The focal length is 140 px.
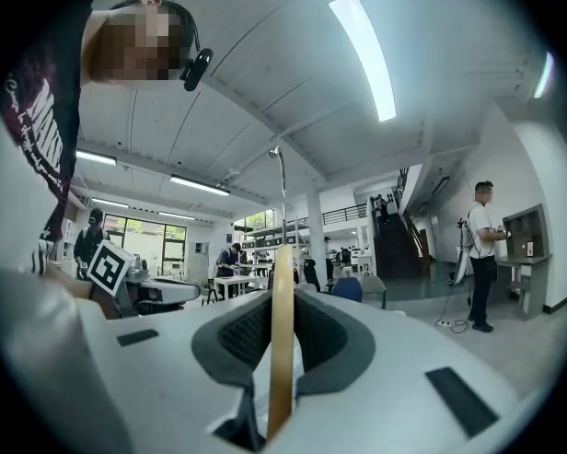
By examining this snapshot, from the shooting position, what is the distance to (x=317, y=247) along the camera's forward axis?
2.798 metres

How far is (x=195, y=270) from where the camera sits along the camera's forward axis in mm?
5043

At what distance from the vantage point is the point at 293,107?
1334 millimetres

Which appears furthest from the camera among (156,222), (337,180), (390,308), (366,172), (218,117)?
(156,222)

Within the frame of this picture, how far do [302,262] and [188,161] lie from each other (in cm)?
294.8

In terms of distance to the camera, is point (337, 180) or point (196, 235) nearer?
point (337, 180)

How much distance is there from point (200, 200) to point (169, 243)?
2.715 meters

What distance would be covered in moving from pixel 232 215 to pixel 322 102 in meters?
4.536

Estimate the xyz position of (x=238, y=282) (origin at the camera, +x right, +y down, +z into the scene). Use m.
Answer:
(-0.938, 1.164, 2.748)

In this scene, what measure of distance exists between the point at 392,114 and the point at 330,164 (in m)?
1.566

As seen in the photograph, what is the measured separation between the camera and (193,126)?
1.427 meters

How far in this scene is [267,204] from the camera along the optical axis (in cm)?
400.4

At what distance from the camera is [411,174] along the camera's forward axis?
8.316 ft

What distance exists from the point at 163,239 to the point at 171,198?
7.584ft

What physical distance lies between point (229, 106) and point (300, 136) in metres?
1.064

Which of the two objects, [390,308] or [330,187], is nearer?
[390,308]

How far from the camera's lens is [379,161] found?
7.154ft

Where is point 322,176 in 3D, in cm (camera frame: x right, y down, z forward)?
(76.3, -98.9, 255.7)

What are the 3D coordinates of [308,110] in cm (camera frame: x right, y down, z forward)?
(30.6, -141.8, 138.2)

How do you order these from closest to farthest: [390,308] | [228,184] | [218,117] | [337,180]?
[218,117]
[390,308]
[337,180]
[228,184]

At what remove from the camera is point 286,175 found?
285.6 centimetres

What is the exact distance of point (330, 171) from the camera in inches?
107.73

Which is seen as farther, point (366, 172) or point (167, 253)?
point (167, 253)
